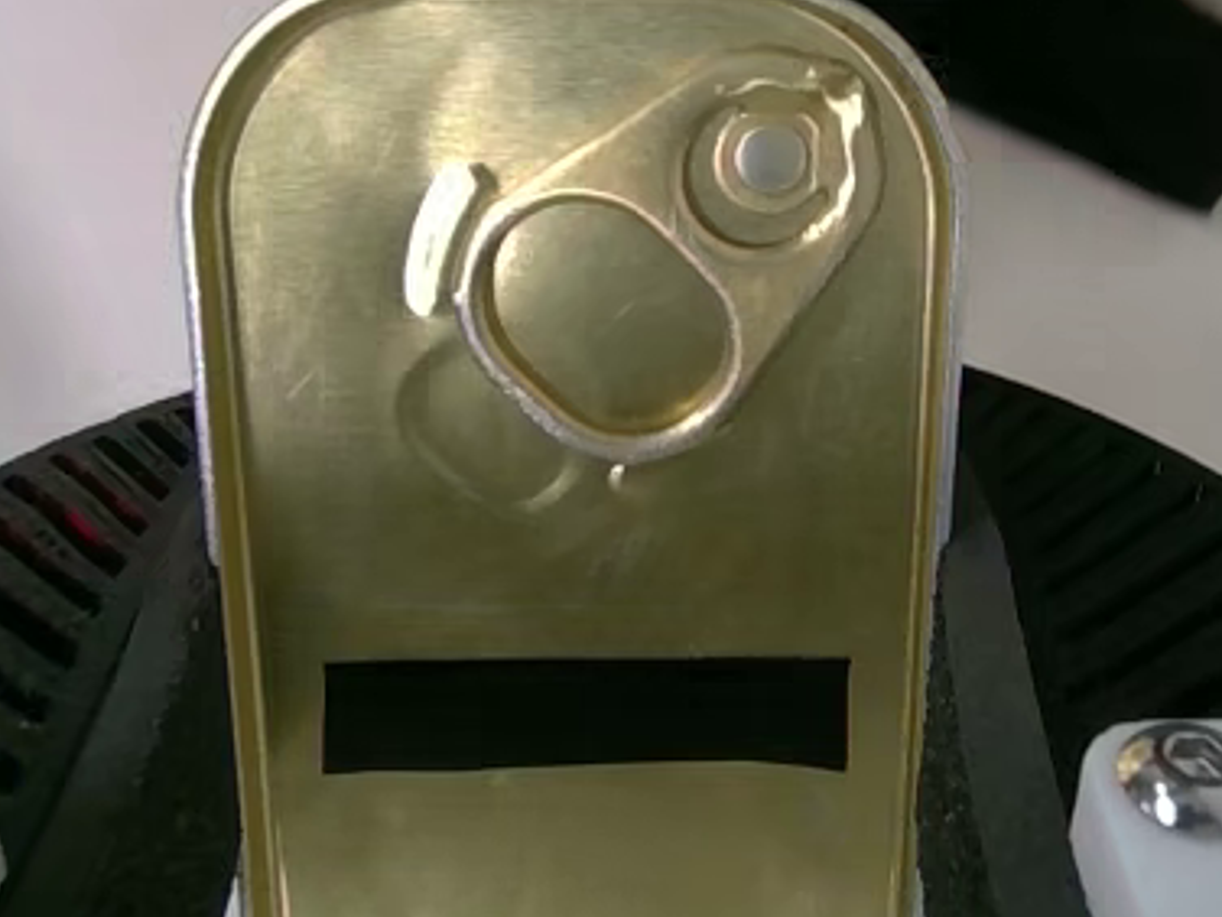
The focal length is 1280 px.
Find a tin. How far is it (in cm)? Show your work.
Pixel: (589, 889)
Edge pixels: (216, 530), (934, 530)
Apparent size = 934 − 216 = 718 px
Actual size ≈ 5.1 cm
Distance from the camera = focal length × actual size / apparent size = 1280 × 5.1 / 718 = 9.1 cm
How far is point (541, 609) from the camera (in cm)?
9.2
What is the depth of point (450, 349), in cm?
8.9
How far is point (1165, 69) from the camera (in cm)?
21.9
